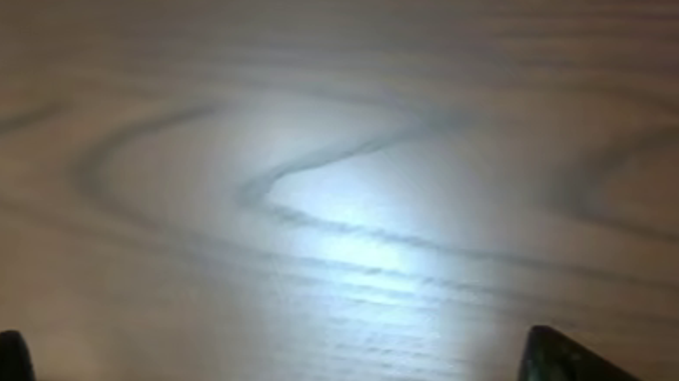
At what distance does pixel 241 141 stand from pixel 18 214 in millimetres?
152

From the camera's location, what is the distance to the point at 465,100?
241 millimetres

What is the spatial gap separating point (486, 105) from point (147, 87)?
156 millimetres

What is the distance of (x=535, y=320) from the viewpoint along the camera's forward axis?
0.274m

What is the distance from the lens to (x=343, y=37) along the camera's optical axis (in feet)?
0.787

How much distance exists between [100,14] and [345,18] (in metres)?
0.118

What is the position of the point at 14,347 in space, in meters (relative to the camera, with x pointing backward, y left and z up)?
(-0.088, 0.054, -0.026)

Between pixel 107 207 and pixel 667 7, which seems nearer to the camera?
pixel 667 7

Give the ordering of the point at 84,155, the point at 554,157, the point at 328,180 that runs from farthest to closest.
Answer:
the point at 84,155 > the point at 328,180 > the point at 554,157

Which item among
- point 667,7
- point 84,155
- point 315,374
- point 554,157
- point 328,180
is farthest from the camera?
point 315,374

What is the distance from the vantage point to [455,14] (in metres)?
0.229

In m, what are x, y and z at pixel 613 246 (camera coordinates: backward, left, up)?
(-0.254, -0.114, -0.023)

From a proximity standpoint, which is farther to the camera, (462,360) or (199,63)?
(462,360)

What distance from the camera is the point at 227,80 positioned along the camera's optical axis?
256 millimetres

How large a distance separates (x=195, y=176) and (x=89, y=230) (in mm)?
79

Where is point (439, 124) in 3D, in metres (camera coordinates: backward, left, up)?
(-0.247, -0.042, 0.028)

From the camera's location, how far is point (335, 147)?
259mm

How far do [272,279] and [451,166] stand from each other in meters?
0.108

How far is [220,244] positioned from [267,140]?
0.065m

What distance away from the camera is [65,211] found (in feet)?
0.992

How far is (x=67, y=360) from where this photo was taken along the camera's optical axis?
0.347 meters

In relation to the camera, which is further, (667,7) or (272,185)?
(272,185)

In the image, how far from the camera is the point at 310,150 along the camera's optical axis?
26.2 centimetres
